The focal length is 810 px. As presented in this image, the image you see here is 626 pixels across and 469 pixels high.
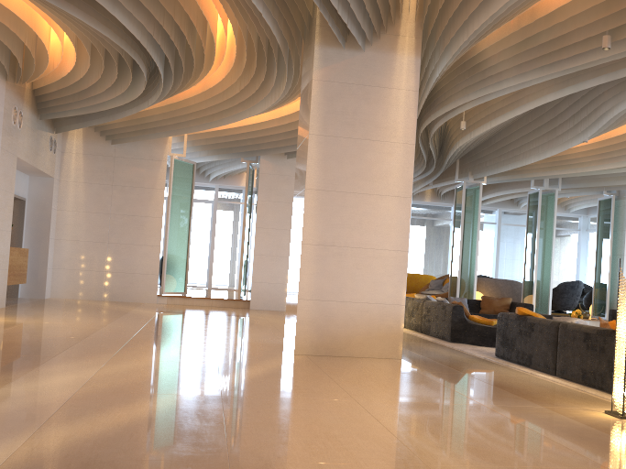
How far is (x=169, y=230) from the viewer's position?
18906mm

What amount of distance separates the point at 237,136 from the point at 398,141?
9.27 m

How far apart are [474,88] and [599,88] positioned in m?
1.89

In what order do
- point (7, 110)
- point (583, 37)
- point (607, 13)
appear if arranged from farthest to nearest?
point (7, 110) > point (583, 37) > point (607, 13)

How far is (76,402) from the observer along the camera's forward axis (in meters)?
5.36

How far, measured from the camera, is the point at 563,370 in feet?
26.5

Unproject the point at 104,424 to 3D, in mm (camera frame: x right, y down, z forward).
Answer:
(-1182, 1080, 4691)

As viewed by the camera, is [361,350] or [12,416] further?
[361,350]

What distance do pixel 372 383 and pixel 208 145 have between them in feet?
43.5

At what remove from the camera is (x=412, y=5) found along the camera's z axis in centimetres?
948

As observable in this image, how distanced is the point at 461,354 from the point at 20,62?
788 centimetres

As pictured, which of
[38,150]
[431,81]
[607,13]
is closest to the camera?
[607,13]

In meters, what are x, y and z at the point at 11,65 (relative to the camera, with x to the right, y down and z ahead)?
(-4.88, -2.75, 13.68)

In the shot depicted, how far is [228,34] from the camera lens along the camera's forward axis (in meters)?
12.9

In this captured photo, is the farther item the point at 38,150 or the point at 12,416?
the point at 38,150

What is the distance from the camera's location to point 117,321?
1268cm

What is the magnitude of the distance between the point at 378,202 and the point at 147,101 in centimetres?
599

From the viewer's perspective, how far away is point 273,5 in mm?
8558

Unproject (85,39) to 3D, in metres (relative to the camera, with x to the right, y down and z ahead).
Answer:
(-3.11, -2.68, 11.51)

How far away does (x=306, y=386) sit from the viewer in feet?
21.9

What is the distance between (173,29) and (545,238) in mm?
13006

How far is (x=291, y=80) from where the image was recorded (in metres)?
11.8

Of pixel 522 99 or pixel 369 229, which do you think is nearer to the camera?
pixel 369 229
